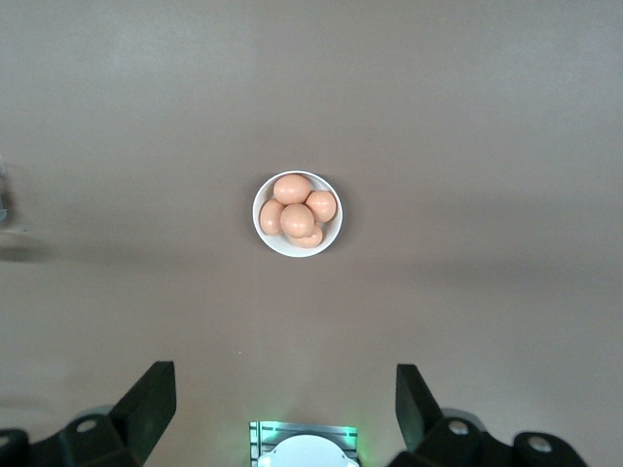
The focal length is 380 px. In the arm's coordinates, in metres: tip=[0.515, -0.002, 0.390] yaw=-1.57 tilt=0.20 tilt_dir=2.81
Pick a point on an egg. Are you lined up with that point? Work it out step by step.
Egg: at (293, 189)
Going straight down, the gripper lands at: (319, 202)
Error right in the image ≈ -0.033 m
Error up in the image ≈ 0.018 m
Image right, in the arm's axes = (cos(yaw), sin(yaw)) = (cos(-1.57), sin(-1.57)) = (0.001, -1.000)
Image up, in the arm's axes = (-sin(yaw), cos(yaw)) = (1.000, 0.001)
Move = error right · image right + error up · image up = -0.033 · (0.001, -1.000) + 0.018 · (1.000, 0.001) = (0.018, 0.033) m
Target = tip + move = (0.515, -0.002) + (0.018, 0.033) = (0.533, 0.031) m
Distance to move = √(0.018² + 0.033²) = 0.038 m
Lined up (within 0.02 m)? 0.038 ≥ 0.02, so no
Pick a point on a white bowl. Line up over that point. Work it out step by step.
White bowl: at (279, 243)
Going straight down, the gripper lands at: (319, 202)
Error right in the image ≈ -0.056 m
Error up in the image ≈ -0.060 m
Image right, in the arm's axes = (cos(yaw), sin(yaw)) = (cos(-1.57), sin(-1.57)) = (0.001, -1.000)
Image up, in the arm's axes = (-sin(yaw), cos(yaw)) = (1.000, 0.001)
Move = error right · image right + error up · image up = -0.056 · (0.001, -1.000) + (-0.060) · (1.000, 0.001) = (-0.060, 0.056) m
Target = tip + move = (0.515, -0.002) + (-0.060, 0.056) = (0.455, 0.054) m
Distance to move = √((-0.060)² + 0.056²) = 0.082 m
Lined up to begin with (within 0.02 m)? 0.082 ≥ 0.02, so no
